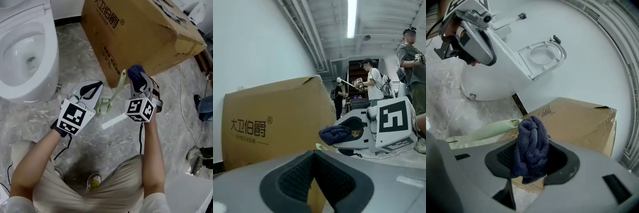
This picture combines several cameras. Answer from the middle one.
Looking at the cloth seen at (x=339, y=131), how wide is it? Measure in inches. 1.7 in
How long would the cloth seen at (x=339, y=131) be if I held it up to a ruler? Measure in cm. 8.4 cm
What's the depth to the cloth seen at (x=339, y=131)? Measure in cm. 22.4 cm
